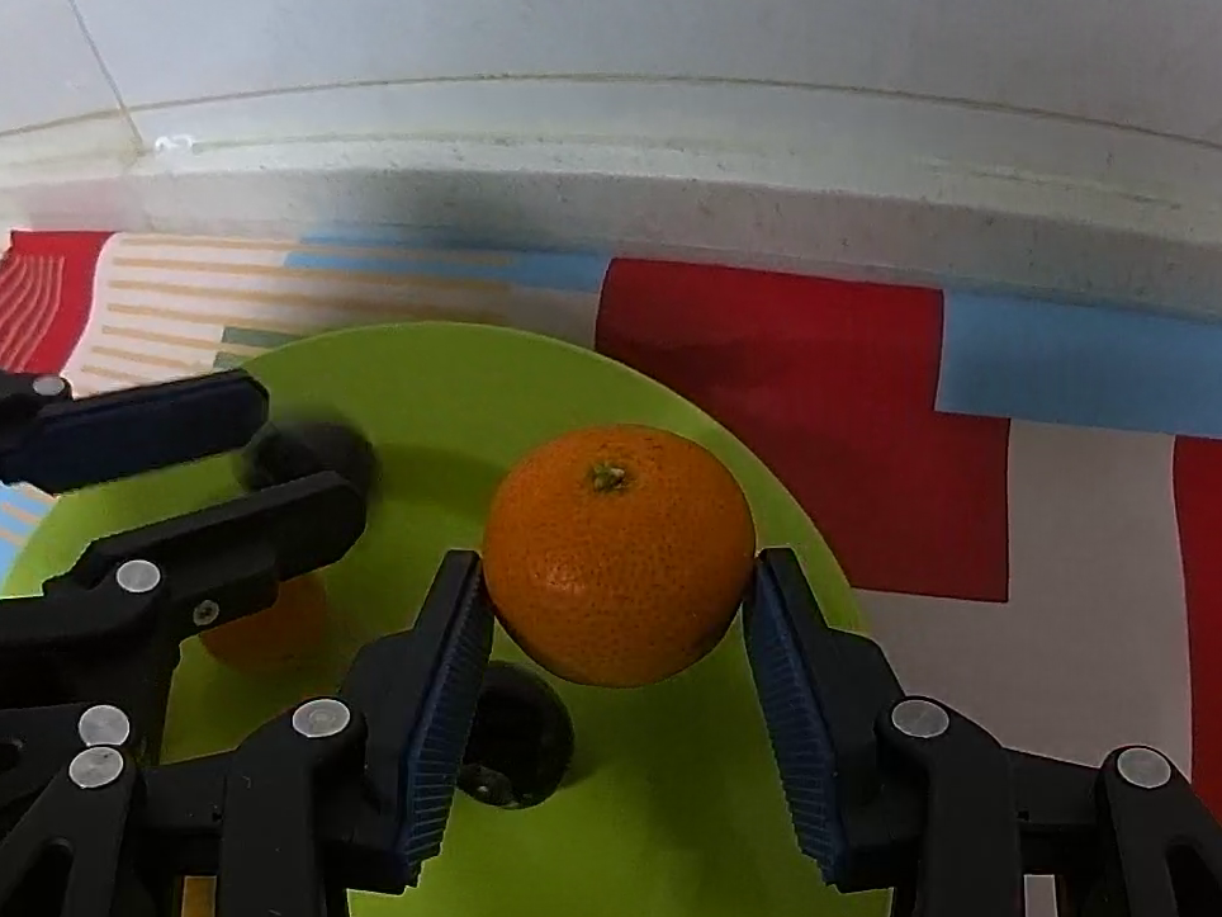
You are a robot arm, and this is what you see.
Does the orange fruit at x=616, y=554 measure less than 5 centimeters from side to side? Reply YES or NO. YES
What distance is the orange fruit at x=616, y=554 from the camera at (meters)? It's 0.099 meters away.
